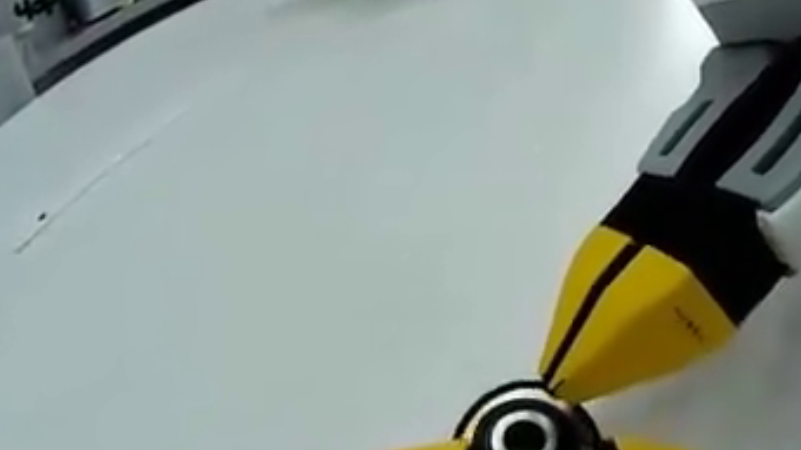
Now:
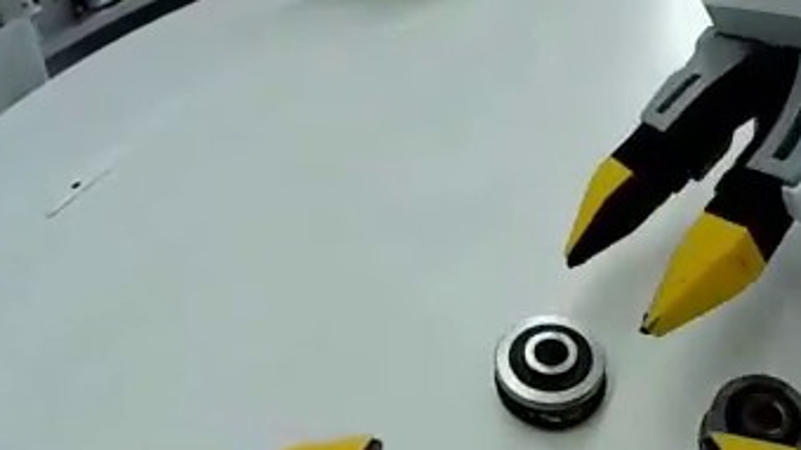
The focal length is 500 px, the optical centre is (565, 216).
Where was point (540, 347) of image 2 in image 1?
[511, 433]
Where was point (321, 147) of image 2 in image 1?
[284, 169]
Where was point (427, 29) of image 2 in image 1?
[409, 29]
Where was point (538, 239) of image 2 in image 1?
[519, 278]
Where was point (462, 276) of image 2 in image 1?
[429, 329]
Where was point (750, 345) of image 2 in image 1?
[773, 406]
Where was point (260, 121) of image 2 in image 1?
[225, 141]
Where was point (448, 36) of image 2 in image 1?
[431, 36]
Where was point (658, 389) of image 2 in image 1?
out of view
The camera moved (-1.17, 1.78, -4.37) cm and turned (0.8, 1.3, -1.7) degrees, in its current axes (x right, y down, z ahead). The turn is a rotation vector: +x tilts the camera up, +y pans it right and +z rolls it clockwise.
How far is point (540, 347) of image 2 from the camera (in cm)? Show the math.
In image 1: (511, 433)
Lens distortion: too large to triangulate
Depth ≈ 18.4 cm
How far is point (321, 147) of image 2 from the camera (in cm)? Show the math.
In image 1: (284, 169)
Lens distortion: too large to triangulate
Depth ≈ 32.4 cm
